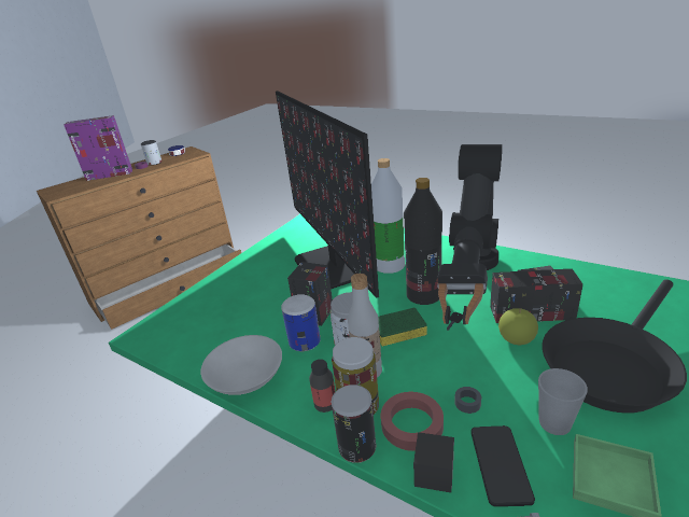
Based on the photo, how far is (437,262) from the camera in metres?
1.091

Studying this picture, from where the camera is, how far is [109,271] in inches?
88.82

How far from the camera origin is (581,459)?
29.23 inches

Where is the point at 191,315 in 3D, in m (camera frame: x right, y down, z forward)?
(-0.401, 0.148, 1.201)

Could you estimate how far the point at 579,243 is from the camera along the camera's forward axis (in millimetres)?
2525

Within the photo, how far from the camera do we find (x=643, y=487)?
694 mm

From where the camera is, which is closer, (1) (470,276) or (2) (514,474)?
(2) (514,474)

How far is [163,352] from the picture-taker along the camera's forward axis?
108.0 cm

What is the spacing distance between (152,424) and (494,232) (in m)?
1.402

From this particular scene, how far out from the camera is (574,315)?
1032 mm

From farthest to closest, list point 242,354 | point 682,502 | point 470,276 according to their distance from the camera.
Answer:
point 242,354 > point 470,276 > point 682,502

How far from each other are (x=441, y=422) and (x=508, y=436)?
0.113 metres

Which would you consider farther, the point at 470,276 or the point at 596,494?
the point at 470,276

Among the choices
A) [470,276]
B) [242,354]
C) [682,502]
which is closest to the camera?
[682,502]

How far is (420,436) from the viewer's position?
29.29 inches

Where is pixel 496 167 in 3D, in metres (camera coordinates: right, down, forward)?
(0.327, -0.195, 0.988)

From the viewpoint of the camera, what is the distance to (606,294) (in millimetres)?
1107

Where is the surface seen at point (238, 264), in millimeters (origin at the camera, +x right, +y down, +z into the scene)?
(-325, 18, 1408)

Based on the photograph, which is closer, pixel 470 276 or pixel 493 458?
pixel 493 458

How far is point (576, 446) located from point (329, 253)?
31.33 inches

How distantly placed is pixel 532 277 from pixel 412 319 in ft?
0.925

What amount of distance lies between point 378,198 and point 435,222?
0.197 m

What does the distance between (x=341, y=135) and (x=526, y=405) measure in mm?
643
